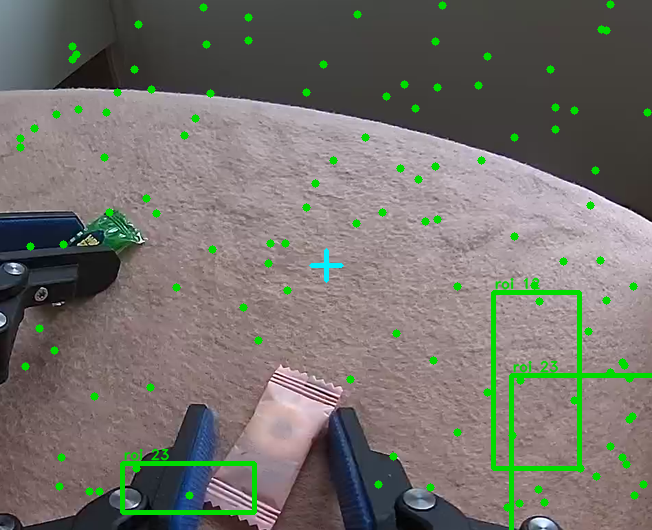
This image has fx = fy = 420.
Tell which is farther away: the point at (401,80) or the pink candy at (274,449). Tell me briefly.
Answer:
Farther: the point at (401,80)
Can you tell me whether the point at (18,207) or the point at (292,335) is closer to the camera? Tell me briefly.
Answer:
It's the point at (292,335).
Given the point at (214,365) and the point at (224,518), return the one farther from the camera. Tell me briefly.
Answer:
The farther one is the point at (214,365).
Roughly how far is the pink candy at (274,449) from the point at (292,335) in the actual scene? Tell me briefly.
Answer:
Around 4 cm, point to point.
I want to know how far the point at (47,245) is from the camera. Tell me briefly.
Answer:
I'd estimate 14 cm.
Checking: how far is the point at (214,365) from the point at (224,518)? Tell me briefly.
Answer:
It's about 5 cm.
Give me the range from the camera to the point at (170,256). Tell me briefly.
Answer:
Somewhere near 16 cm.
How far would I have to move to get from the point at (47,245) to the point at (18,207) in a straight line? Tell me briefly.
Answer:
About 6 cm, straight-line.
